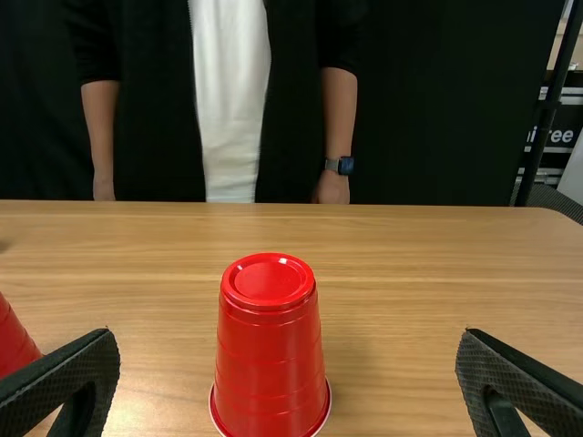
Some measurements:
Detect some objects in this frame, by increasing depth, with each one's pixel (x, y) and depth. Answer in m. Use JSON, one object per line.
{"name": "red plastic cup", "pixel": [271, 381], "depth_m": 0.222}
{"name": "smartwatch", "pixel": [343, 166], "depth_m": 0.681}
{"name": "black metal pole", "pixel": [538, 145], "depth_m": 1.018}

